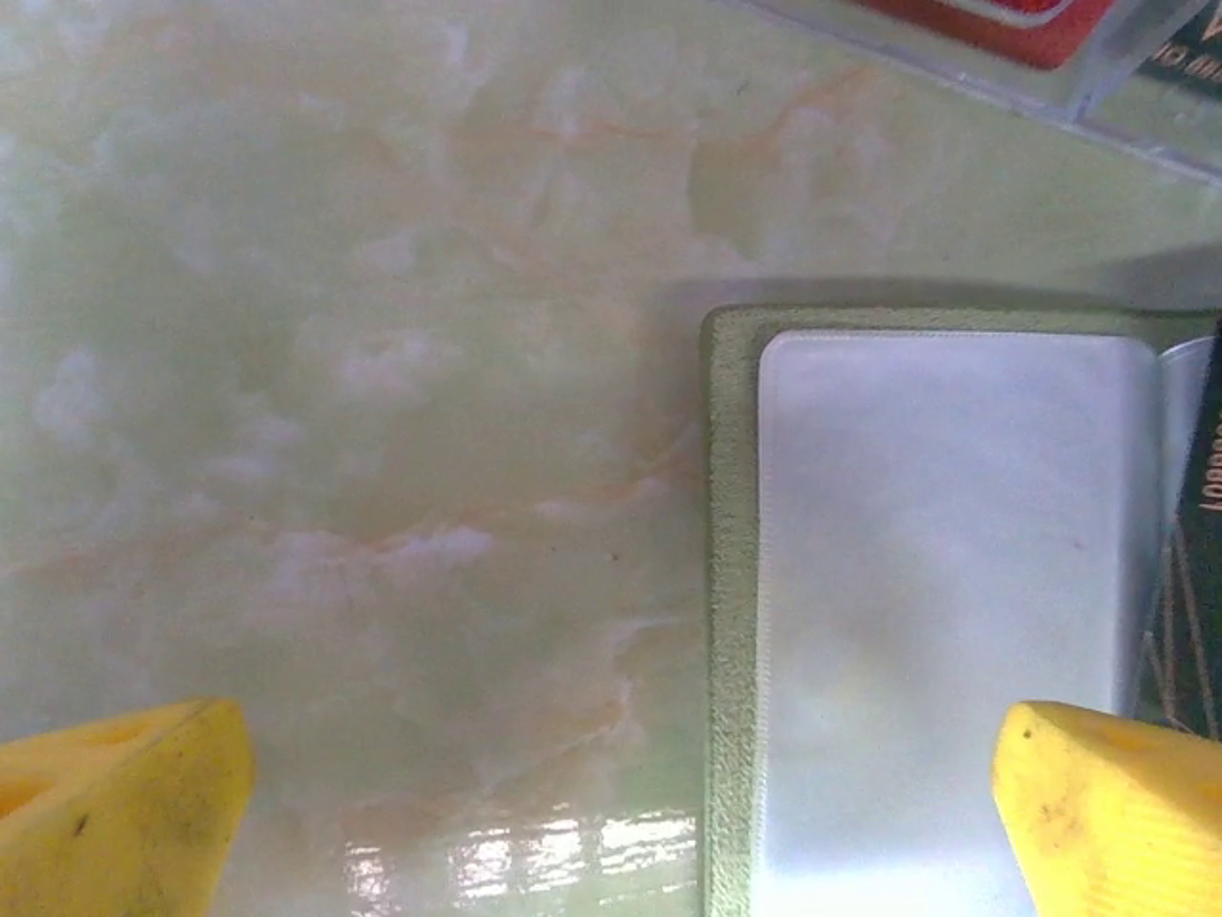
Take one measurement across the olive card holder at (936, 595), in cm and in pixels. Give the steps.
Physical size ≈ 7.3 cm
Edges: (710, 610), (1147, 615)
Size in the image = √((1147 − 710)² + (615 − 610)²) = 437 px
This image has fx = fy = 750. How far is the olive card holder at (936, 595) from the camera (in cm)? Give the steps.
Distance = focal length × physical size / size in the image = 750 × 7.3 / 437 = 12.5 cm
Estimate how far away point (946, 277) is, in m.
0.12
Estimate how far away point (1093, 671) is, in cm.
12.3
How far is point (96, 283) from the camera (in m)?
0.12
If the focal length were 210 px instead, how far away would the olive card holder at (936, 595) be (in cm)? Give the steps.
Distance = focal length × physical size / size in the image = 210 × 7.3 / 437 = 3.5 cm
